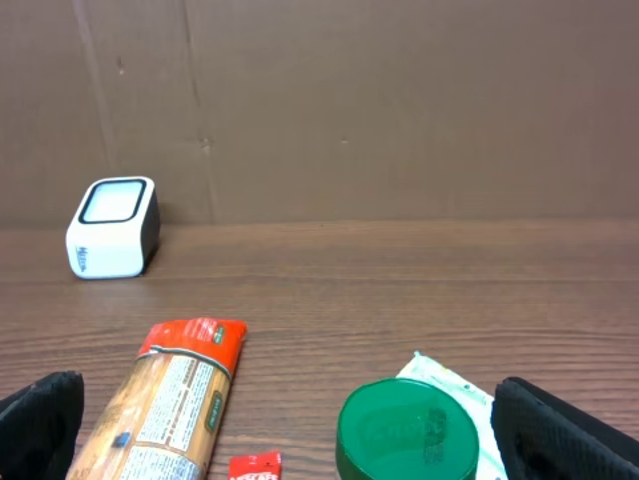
[request] How long is a straight line from the fingertips to the green lid located at (408,434) in centimeters?
[reply] 12.8 centimetres.
[request] lateral/vertical alignment correction for the thin red packet located at (266,460)
(Unit: centimeters)
[reply] 1.4 centimetres to the left, 17.5 centimetres down.
[request] camera view, up or down, to get the fingers pointed at the long pasta pack located at (151,444)
[reply] Down.
[request] How much more must the gripper move forward for its fingers to be level with the thin red packet located at (266,460) in centimeters?
[reply] 12.1 centimetres.
[request] Give me the side offset to the long pasta pack located at (151,444), measured from the fingertips. (Unit: centimeters)
[reply] 8.3 centimetres to the left.
[request] 30 centimetres forward along the gripper axis — would that still leave it short of the long pasta pack located at (151,444)?
[reply] Nope.
